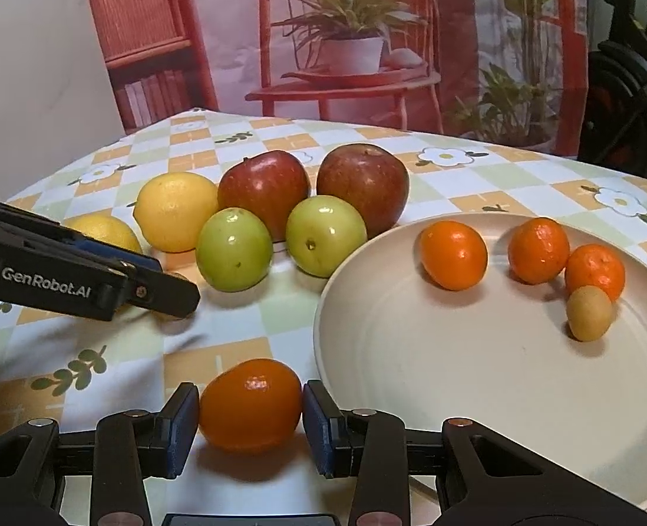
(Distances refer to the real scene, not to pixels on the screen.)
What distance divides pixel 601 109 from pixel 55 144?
163.8 centimetres

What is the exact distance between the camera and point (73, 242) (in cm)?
20.4

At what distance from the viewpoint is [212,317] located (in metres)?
0.241

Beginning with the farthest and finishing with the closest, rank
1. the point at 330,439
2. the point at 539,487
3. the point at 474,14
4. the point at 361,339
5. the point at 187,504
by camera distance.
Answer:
the point at 474,14
the point at 361,339
the point at 187,504
the point at 330,439
the point at 539,487

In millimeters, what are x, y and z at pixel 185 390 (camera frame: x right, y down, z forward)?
(-41, 38, 123)

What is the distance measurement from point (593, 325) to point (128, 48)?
0.920 metres

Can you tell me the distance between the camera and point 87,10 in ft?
3.041

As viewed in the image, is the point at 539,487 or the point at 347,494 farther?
the point at 347,494

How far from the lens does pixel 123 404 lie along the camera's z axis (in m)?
0.189

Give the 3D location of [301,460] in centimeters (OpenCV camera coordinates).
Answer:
(-0.7, 7.8, 16.1)

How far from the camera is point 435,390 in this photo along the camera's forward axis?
0.603 ft

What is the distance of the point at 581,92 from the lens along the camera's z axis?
3.470ft

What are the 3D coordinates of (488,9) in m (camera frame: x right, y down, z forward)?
(0.430, -0.621, 0.903)

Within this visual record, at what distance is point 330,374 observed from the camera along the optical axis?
170 millimetres

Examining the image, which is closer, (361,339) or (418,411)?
(418,411)

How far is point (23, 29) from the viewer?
2.927ft

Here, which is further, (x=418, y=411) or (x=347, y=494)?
(x=418, y=411)

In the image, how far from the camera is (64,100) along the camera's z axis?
103.3 centimetres

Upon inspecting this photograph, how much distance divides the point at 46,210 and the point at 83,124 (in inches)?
33.48

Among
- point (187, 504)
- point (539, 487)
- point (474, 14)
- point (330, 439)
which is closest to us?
point (539, 487)

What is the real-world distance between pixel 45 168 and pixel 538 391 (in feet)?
4.480

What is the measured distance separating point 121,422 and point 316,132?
0.474 metres

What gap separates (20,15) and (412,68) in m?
1.062
